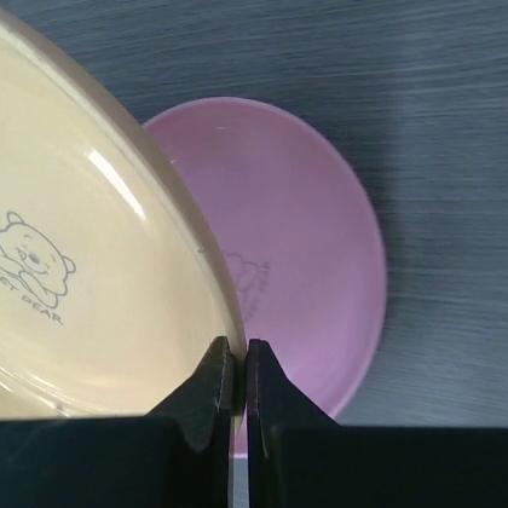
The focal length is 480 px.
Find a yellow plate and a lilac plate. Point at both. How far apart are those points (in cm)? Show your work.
Yellow plate: at (47, 278), depth: about 17.4 cm
Lilac plate: at (283, 202), depth: about 26.0 cm
Difference in the image plane: about 10.2 cm
Depth difference = 26.0 - 17.4 = 8.6 cm
Total distance = sqrt(difference in the image plane^2 + depth difference^2) = sqrt(10.2^2 + 8.6^2) = 13.3 cm
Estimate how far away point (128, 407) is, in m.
0.191
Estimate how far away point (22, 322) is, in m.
0.193
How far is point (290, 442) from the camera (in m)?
0.036
